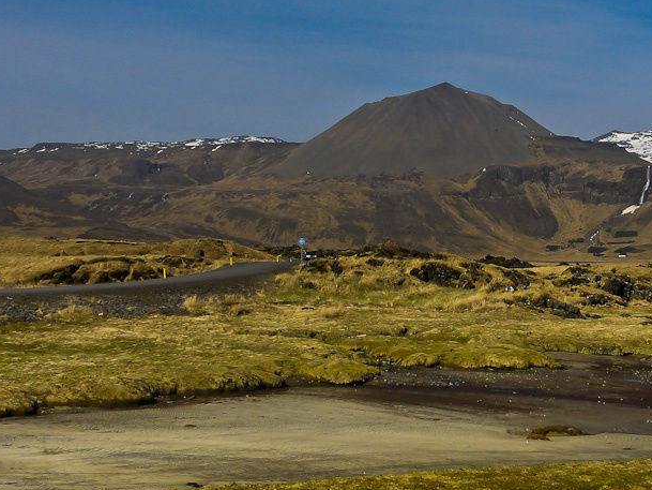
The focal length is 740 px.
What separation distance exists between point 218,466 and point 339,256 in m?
49.1

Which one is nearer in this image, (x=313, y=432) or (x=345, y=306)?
(x=313, y=432)

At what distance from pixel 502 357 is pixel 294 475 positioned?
20.0m

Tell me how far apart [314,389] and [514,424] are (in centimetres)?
817

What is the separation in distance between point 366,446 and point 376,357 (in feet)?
56.0

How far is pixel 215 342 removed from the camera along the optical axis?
32687 mm

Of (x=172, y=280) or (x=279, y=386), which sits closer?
(x=279, y=386)

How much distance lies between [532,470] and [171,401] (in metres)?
13.0

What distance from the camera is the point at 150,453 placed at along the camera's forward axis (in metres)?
15.5

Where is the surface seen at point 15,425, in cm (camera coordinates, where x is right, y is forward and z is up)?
(-778, 1909, -452)

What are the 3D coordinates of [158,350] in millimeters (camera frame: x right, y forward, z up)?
(-6707, 30293, -4235)

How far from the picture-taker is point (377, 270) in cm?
5892

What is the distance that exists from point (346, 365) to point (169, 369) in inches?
266

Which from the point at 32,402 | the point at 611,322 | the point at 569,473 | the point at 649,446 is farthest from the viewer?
the point at 611,322

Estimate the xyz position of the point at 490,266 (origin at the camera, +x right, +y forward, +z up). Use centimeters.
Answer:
(1462, 6501, -191)

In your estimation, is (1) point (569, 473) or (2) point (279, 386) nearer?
(1) point (569, 473)

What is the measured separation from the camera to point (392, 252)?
2682 inches

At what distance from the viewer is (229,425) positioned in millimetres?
19312

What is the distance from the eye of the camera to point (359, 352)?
112 feet

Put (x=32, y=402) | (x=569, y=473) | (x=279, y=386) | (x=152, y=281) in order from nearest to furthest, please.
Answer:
(x=569, y=473)
(x=32, y=402)
(x=279, y=386)
(x=152, y=281)

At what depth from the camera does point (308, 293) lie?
54115 mm

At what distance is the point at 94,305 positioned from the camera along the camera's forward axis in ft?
139

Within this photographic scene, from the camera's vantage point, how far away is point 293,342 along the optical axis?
33966 mm
